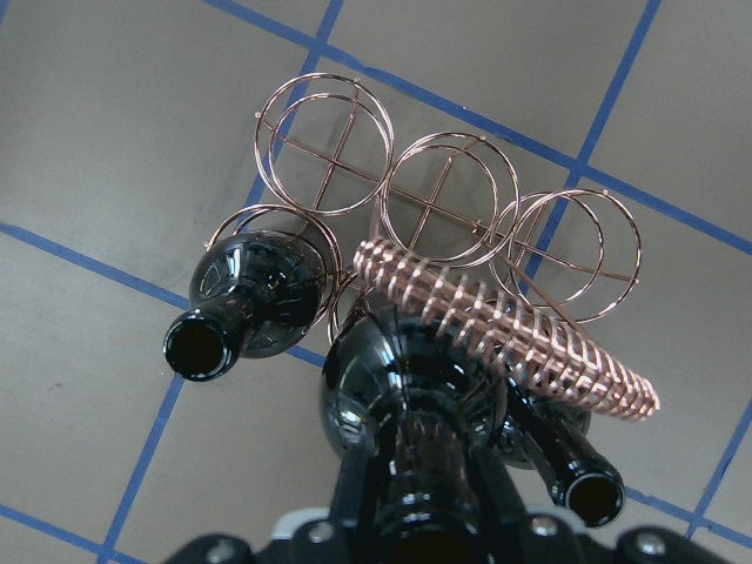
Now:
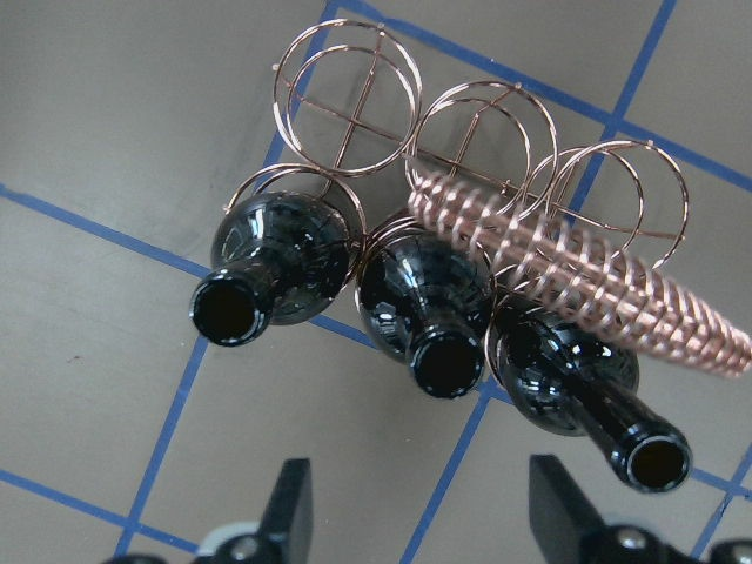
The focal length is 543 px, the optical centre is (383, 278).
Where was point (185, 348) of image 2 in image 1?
[164, 377]
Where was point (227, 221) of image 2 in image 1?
[206, 258]
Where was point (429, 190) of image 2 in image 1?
[371, 251]
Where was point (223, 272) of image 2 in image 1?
[196, 311]
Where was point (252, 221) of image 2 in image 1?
[229, 260]
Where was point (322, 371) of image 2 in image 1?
[298, 402]
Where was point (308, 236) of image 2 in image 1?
[282, 275]
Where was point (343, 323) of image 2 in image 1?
[319, 354]
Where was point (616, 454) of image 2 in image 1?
[555, 488]
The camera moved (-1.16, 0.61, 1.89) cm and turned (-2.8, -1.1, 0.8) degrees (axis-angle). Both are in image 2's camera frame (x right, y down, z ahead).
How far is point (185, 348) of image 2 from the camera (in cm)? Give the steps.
Match in image 1: (164, 377)
Lens distortion: small
With the camera's turn undone = (164, 377) rotated by (2.8, 1.1, -0.8) degrees = (179, 352)
Parallax in x = 179 - 185 = -6 px, too small to triangulate
Estimated depth ≈ 45.5 cm
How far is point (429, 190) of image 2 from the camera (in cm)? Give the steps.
Match in image 1: (371, 251)
Lens distortion: small
With the camera's turn undone = (371, 251) rotated by (2.8, 1.1, -0.8) degrees = (381, 224)
Parallax in x = 381 - 429 = -48 px
Pixels from centre = 381 - 383 = -2 px
Depth = (focal length × move right - pixels from centre × move ahead) / parallax = (543 × (-1.16) - (-2) × 1.89) / (-48) = (-629.88 - (-3.78)) / (-48) = -626.1 / (-48) = 13.0 cm
